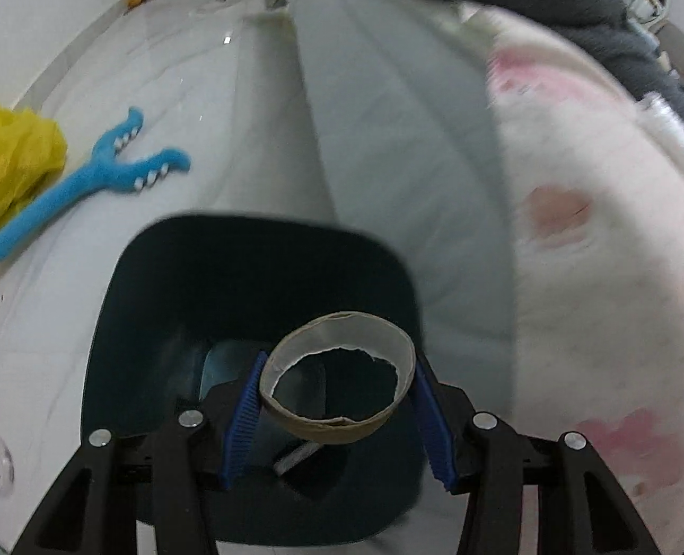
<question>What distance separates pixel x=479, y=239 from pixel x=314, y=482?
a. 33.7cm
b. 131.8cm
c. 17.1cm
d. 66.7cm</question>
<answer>a</answer>
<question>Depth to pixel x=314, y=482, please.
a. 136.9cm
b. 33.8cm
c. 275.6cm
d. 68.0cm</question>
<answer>b</answer>
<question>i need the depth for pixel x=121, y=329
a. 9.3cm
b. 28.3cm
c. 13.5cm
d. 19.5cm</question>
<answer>d</answer>
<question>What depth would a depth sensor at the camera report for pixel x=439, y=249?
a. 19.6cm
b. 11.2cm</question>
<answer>a</answer>
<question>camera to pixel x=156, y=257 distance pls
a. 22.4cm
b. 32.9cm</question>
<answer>a</answer>
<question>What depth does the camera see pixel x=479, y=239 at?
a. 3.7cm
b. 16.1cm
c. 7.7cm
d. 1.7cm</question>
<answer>b</answer>
